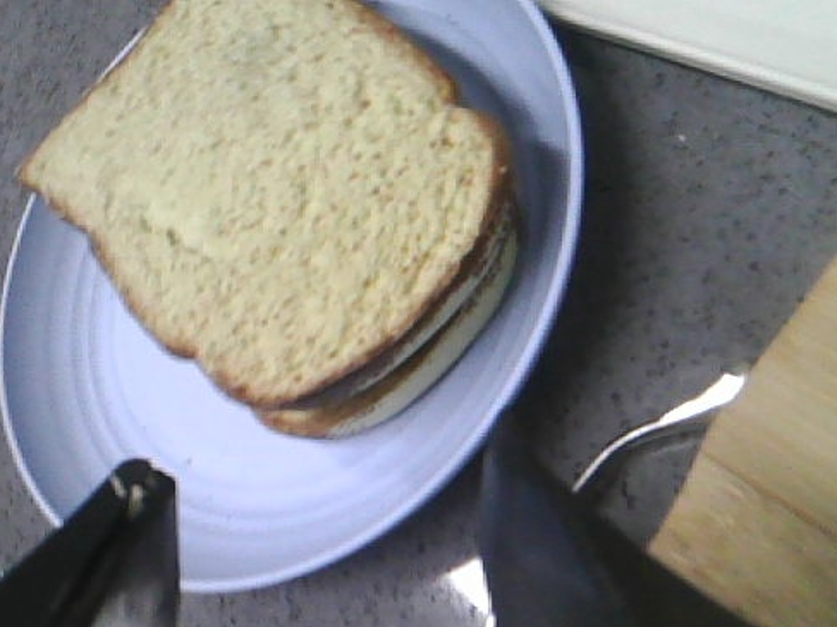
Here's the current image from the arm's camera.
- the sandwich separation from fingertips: 128 mm
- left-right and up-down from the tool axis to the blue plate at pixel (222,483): left by 31 mm / down by 85 mm
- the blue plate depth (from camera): 271 mm
